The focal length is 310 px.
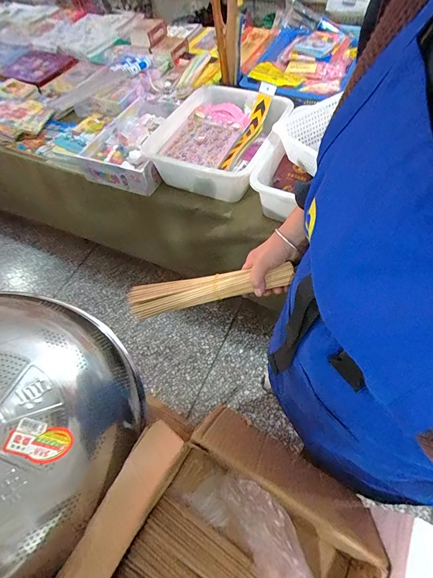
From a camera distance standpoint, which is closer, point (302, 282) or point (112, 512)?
point (302, 282)

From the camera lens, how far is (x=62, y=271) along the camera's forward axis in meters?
1.523

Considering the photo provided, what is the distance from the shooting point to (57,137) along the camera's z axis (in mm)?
1164

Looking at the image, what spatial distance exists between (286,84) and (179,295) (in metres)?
0.962

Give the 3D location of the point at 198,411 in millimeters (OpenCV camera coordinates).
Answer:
(-69, 460, 1169)

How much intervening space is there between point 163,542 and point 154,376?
30.22 inches

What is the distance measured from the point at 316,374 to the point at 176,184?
81.4cm

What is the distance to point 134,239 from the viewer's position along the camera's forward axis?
1.205m

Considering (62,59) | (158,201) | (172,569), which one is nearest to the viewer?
(172,569)

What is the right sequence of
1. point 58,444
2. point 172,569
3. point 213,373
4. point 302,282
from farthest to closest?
1. point 213,373
2. point 58,444
3. point 172,569
4. point 302,282

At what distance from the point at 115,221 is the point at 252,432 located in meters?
0.906

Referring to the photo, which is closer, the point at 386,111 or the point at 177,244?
the point at 386,111

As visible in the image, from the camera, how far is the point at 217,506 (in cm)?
52.6

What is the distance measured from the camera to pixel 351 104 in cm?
22.7

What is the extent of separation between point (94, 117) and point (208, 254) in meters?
0.724

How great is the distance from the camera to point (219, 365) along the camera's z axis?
1.256 metres

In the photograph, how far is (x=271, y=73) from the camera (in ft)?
3.717

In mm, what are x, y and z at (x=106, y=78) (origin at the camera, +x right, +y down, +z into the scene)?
(-465, -893, 1320)

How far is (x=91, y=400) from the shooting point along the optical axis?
77.3cm

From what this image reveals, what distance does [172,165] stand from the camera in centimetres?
96.0

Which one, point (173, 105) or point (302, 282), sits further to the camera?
point (173, 105)

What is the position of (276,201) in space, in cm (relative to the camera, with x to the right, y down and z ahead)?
(15.3, -22.3, 79.3)

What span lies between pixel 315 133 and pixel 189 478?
3.175ft
